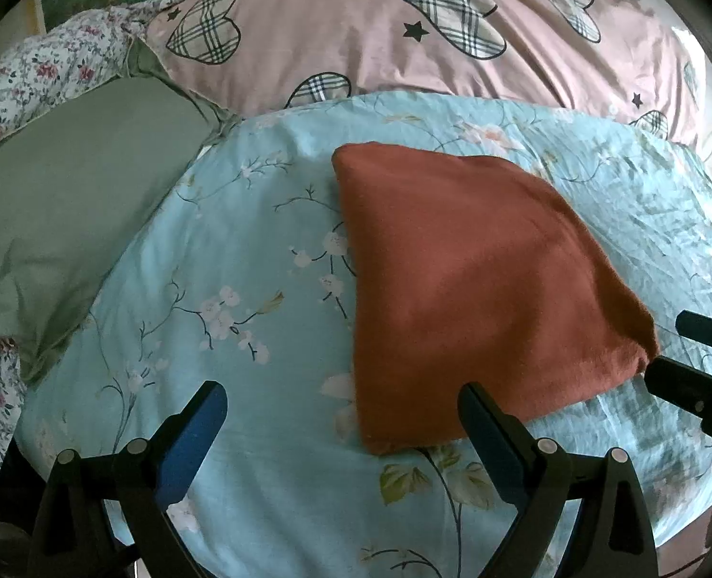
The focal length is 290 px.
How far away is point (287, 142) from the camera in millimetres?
423

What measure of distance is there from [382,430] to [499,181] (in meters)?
0.262

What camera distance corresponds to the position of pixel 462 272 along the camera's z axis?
0.195m

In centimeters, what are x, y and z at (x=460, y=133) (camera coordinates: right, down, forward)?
(16.6, -24.5, 39.8)

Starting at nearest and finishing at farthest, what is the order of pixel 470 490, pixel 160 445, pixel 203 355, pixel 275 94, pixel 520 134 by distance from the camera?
pixel 160 445
pixel 470 490
pixel 203 355
pixel 520 134
pixel 275 94

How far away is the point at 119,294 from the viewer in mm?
276

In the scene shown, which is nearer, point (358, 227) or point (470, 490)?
point (470, 490)

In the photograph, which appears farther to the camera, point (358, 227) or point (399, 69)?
point (399, 69)

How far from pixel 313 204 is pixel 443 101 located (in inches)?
13.78

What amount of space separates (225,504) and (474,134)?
0.533 m

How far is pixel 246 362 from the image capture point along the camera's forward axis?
209mm

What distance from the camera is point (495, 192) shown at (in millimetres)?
254

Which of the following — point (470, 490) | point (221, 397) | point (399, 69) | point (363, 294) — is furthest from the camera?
point (399, 69)

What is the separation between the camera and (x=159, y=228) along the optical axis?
1.122 feet

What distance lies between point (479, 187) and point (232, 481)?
322mm

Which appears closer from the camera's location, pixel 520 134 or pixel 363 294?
pixel 363 294

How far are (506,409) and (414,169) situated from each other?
9.43 inches

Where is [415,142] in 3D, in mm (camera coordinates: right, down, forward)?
(89, -214, 389)

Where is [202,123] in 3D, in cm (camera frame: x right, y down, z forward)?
(-29.8, -33.4, 46.0)

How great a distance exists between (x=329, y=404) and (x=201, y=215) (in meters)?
0.317

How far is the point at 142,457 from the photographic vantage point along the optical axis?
0.183 feet

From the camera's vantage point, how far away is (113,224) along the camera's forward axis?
0.302 metres

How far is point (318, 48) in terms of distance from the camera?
0.415 m
